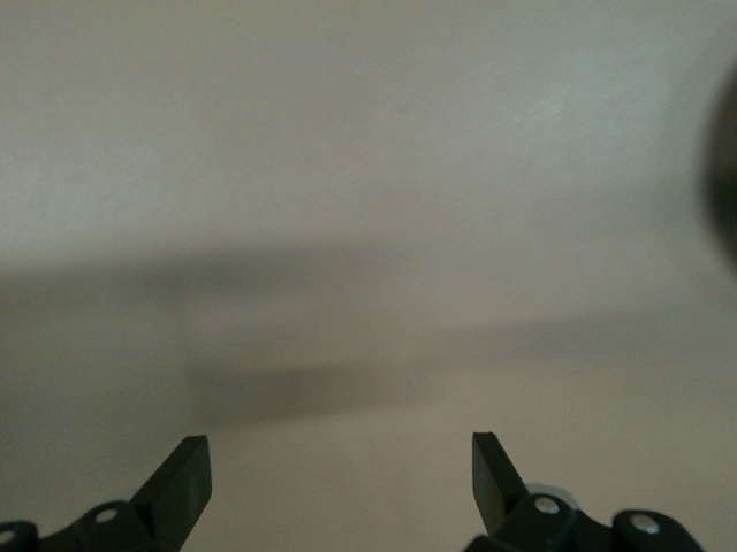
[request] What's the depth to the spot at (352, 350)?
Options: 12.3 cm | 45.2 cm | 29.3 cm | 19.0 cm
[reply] 29.3 cm
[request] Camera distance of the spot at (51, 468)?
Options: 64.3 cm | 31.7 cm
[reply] 31.7 cm
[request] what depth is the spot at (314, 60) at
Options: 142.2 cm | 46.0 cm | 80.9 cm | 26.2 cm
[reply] 26.2 cm
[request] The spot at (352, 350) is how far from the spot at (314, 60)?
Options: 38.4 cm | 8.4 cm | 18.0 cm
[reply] 18.0 cm
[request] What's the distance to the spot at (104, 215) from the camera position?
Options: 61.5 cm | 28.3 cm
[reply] 28.3 cm
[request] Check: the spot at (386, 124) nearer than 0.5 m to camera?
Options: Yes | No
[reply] Yes
